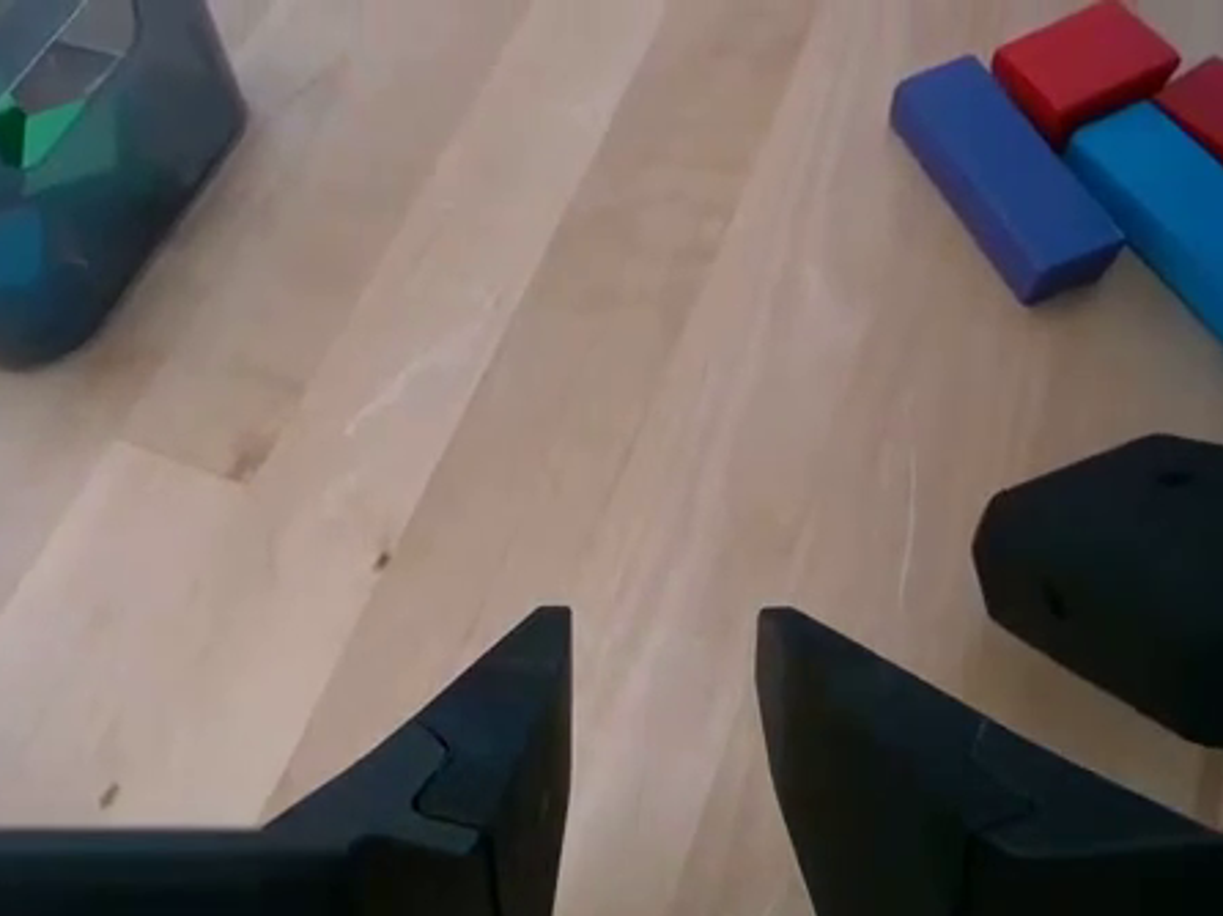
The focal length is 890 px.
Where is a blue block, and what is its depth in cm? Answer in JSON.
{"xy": [1040, 223], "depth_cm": 23.0}
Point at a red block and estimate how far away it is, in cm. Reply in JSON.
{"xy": [1095, 64], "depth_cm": 24.0}
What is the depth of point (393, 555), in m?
0.23
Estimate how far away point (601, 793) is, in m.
0.20
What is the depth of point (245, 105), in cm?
29.5
